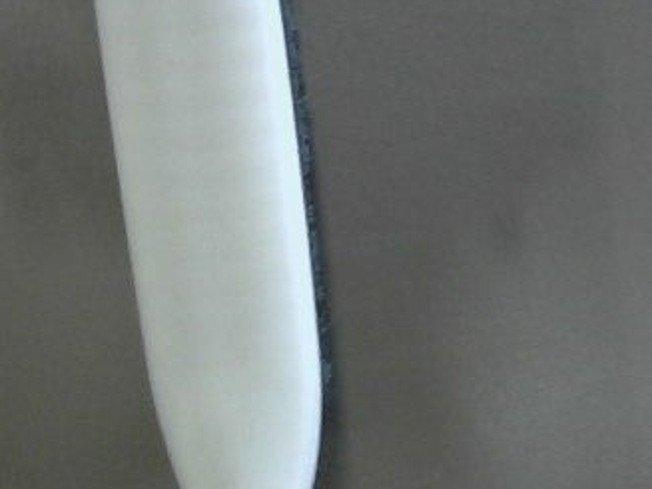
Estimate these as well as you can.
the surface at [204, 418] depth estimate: 20.8 centimeters
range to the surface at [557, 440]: 26.8 centimeters
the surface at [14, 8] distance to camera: 25.4 centimeters
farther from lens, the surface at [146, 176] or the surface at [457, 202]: the surface at [457, 202]
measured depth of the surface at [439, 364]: 26.6 centimeters
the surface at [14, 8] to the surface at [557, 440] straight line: 19.5 centimeters
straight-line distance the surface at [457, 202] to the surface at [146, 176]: 9.4 centimeters
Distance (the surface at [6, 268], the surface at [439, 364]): 12.6 centimeters
